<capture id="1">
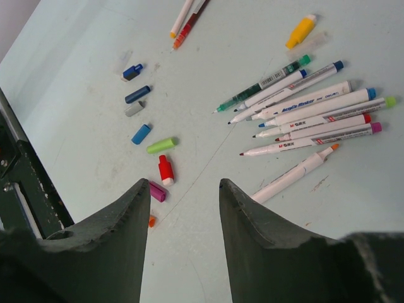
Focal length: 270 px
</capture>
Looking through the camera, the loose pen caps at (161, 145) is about 35.7 cm away.
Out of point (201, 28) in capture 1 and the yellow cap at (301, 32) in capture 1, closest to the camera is the yellow cap at (301, 32) in capture 1.
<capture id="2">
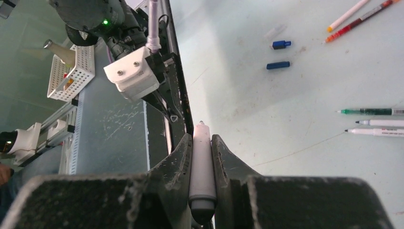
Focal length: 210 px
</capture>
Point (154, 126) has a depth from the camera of 53.5 cm.
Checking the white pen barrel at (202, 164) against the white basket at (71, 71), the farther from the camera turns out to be the white basket.
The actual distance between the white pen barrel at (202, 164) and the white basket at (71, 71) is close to 84.8 cm.
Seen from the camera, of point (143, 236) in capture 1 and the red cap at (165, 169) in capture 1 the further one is the red cap at (165, 169) in capture 1.
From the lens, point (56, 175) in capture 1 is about 45.7 cm away.
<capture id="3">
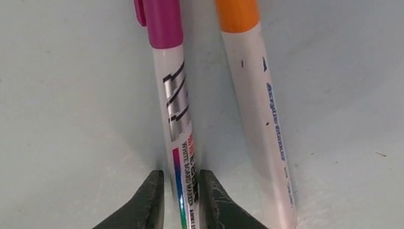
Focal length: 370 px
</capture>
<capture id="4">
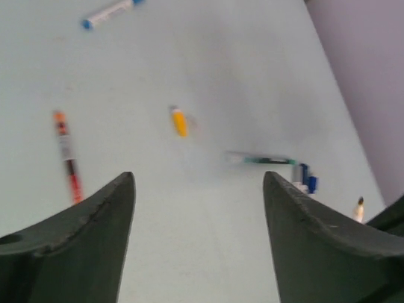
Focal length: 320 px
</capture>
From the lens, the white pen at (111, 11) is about 46.4 cm away.
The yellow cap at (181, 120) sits 46.3 cm from the camera.
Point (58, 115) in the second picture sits 87.6 cm from the camera.
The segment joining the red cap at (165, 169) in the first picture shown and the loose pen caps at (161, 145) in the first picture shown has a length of 3.4 cm.
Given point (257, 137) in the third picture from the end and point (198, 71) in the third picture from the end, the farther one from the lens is point (198, 71) in the third picture from the end.
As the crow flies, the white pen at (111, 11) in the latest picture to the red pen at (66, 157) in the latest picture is 23.2 cm.
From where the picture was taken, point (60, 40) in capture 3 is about 12.3 cm away.
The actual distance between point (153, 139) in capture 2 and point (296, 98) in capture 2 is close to 34.6 cm.
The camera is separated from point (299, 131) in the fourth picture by 60.7 cm.
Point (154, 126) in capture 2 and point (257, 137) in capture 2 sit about 27.7 cm from each other.
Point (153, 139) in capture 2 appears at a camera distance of 52.2 cm.
